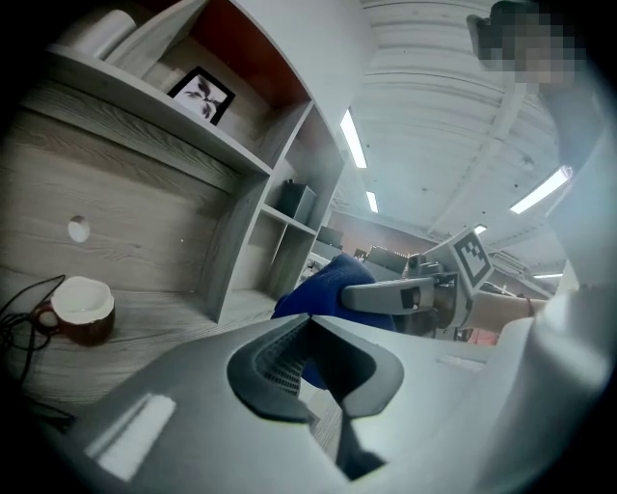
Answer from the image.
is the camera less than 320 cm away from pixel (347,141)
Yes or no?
Yes.

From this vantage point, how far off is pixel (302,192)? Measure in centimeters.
43 cm.

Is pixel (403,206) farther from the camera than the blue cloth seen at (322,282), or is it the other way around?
Pixel (403,206).

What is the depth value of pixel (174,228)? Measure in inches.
10 in.

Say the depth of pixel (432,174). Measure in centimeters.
204 cm.

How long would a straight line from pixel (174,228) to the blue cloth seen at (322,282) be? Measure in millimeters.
333 mm.

